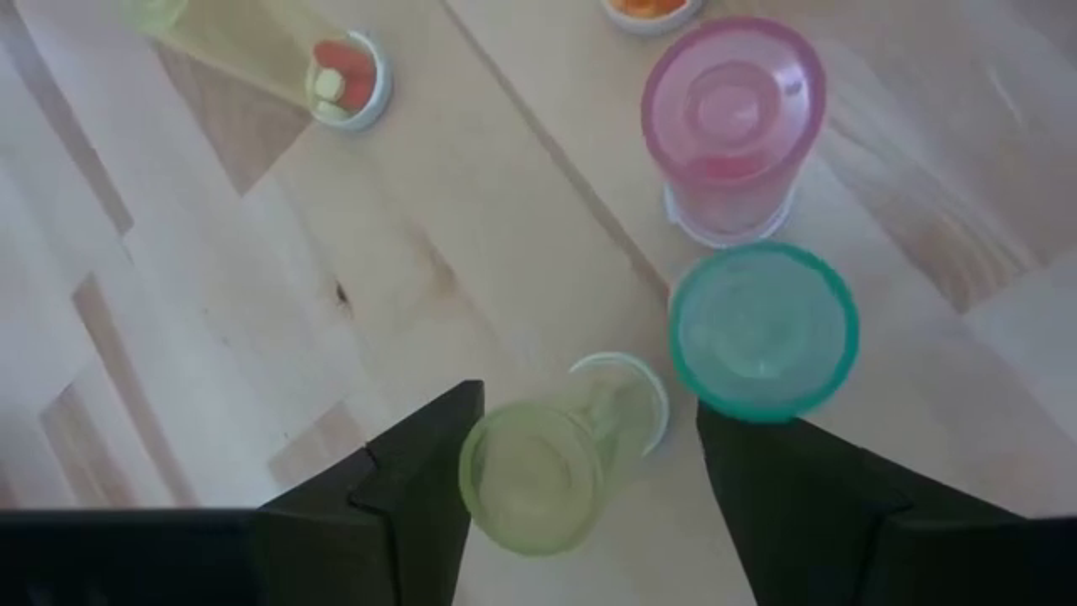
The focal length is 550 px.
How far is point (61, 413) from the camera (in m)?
0.206
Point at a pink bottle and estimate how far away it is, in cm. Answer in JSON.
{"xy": [734, 93], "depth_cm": 6.9}
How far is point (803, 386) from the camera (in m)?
0.066
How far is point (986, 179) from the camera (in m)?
0.110
